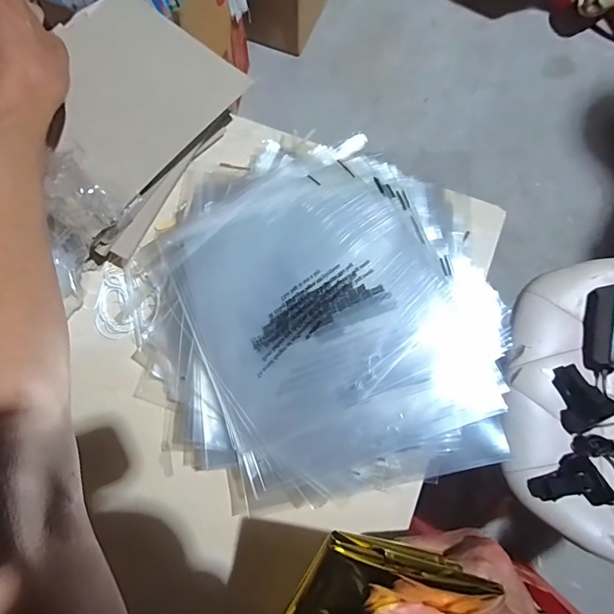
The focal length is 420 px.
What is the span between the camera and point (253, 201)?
0.374m

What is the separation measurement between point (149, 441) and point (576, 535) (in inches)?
24.71

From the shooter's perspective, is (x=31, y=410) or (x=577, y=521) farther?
(x=577, y=521)

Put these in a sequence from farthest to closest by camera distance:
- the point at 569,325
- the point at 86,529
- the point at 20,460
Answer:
1. the point at 569,325
2. the point at 86,529
3. the point at 20,460

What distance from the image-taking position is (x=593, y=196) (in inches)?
50.23

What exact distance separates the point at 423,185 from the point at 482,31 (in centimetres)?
135.4

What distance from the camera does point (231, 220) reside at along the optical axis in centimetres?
36.8

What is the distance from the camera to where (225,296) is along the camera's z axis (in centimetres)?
34.8

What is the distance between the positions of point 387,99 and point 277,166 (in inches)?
41.64

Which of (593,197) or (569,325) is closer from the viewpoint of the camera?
(569,325)

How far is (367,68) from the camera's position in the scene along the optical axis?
128.4 centimetres

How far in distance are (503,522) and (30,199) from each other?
1196 mm

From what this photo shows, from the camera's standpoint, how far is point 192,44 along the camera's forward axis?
1.267 ft

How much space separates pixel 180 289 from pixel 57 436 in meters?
0.154

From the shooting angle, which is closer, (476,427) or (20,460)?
(20,460)

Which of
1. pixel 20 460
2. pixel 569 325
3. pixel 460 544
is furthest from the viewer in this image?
pixel 569 325

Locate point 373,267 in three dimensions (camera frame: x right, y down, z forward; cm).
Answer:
(5.5, -3.3, 35.6)

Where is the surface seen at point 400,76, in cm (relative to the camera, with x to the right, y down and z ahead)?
(27.8, -69.3, 129.6)

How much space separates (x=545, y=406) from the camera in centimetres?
69.8

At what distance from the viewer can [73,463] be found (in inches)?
8.87

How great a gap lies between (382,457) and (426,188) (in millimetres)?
234

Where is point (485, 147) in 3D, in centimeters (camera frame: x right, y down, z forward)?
(55.2, -49.6, 134.8)

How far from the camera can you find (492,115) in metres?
1.371
